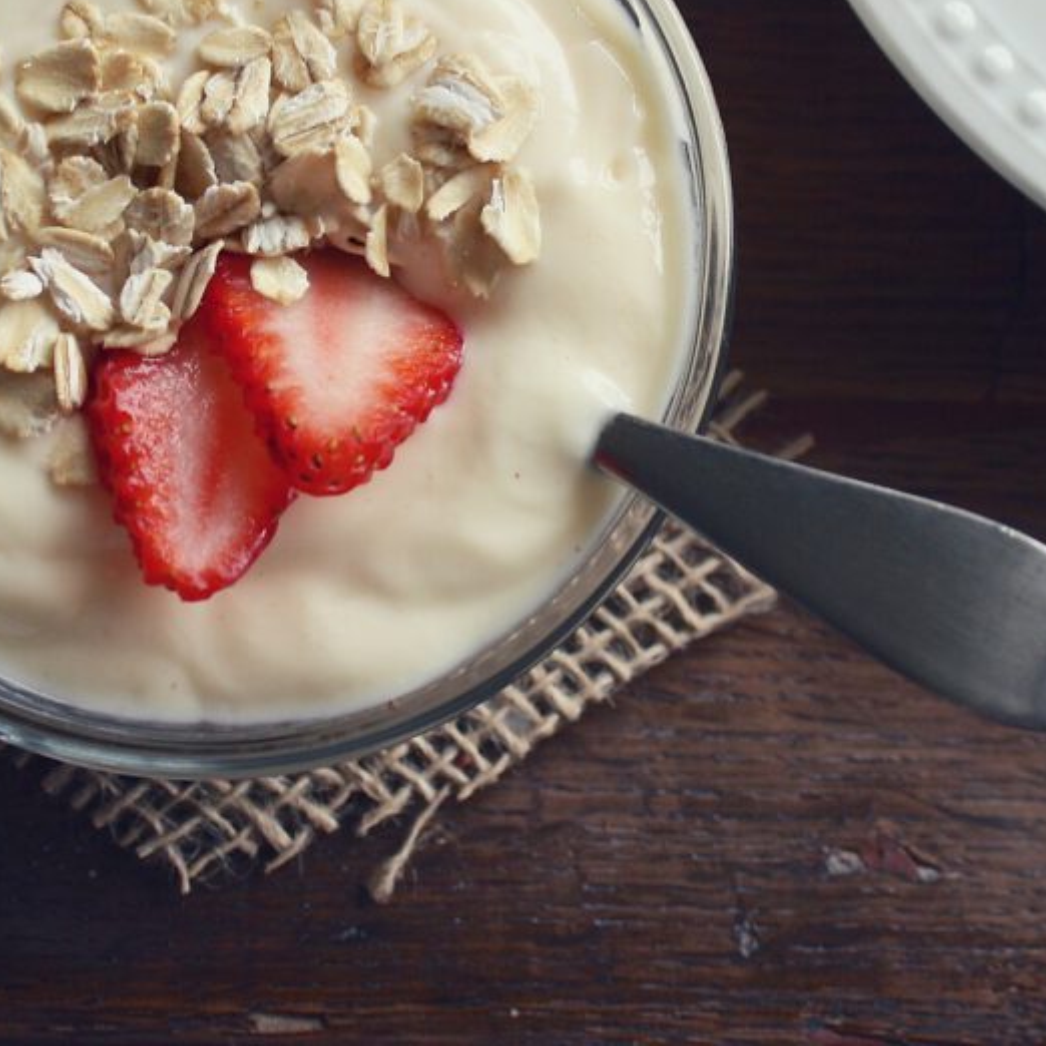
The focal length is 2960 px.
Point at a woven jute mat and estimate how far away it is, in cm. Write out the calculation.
Location: (453, 748)
Edges: (141, 856), (802, 447)
Span in pixels = sqrt((802 - 141)**2 + (856 - 447)**2) = 777 px
True span ~ 10.1 cm
Distance from the camera = focal length * true span / span in pixels = 2960 * 10.1 / 777 = 38.5 cm
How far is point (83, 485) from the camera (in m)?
0.331
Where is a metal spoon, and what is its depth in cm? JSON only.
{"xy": [898, 574], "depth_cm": 31.2}
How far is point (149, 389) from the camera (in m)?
0.329
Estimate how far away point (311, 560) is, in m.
0.334
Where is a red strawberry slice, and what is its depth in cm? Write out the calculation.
Location: (185, 465)
Edges: (149, 357), (223, 588)
Span in pixels = sqrt((223 - 149)**2 + (588 - 357)**2) = 243 px
True span ~ 2.7 cm
Distance from the camera = focal length * true span / span in pixels = 2960 * 2.7 / 243 = 32.9 cm
